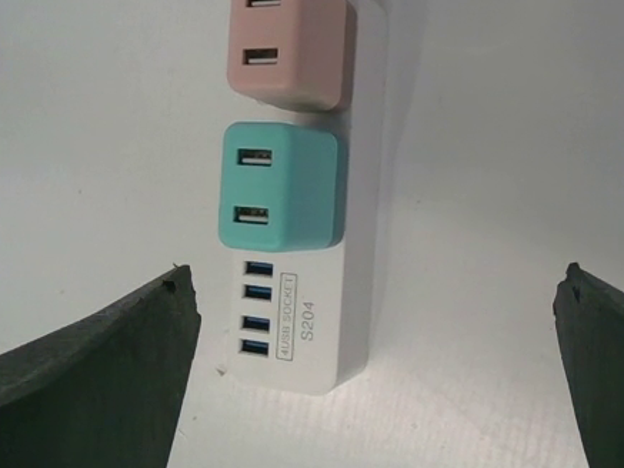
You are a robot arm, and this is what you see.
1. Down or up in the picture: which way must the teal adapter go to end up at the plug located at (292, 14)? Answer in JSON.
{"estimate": "up"}
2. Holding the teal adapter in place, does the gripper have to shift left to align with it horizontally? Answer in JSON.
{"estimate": true}
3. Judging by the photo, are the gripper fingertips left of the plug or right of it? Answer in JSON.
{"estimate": "right"}
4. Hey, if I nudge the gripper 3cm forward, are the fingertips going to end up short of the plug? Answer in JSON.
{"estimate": true}
